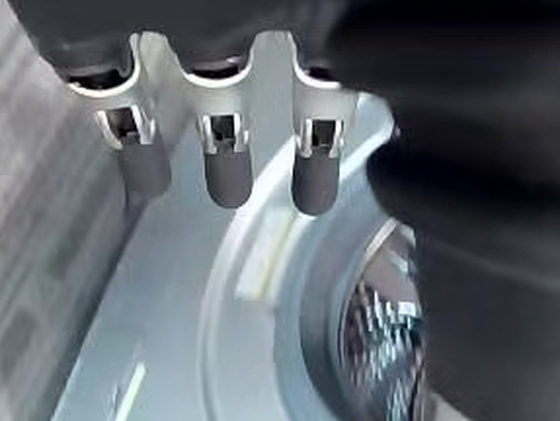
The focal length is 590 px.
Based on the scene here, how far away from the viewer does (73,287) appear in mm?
660

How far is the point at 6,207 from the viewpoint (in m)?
0.612

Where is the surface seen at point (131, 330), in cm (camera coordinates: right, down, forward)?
(-15.6, 12.6, 60.0)

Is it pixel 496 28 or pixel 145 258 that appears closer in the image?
pixel 496 28

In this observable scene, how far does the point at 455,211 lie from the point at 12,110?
0.641 m

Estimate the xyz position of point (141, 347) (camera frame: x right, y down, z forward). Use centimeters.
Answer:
(-14.0, 13.8, 57.5)

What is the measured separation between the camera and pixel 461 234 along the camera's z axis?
2.45 inches

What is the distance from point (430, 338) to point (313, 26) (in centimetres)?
4.2

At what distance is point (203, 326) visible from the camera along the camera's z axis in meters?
0.533

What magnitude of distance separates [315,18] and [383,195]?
0.022 metres

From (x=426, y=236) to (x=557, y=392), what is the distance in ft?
0.074

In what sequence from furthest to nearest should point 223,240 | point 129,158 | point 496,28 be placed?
point 223,240, point 129,158, point 496,28

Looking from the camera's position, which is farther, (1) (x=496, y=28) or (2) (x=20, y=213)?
(2) (x=20, y=213)

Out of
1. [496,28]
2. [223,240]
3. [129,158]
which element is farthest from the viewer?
[223,240]

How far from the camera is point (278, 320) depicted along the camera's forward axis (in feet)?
1.617

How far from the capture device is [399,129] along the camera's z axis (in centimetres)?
6.8

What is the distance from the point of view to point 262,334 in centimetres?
49.1

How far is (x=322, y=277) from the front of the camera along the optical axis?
50.8 centimetres

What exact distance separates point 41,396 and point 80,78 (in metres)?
0.601

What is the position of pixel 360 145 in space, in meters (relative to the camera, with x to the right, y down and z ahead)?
(0.072, -0.057, 0.549)

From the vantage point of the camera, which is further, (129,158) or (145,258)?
(145,258)

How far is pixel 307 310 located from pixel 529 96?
45.1 cm

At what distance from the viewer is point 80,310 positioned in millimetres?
667
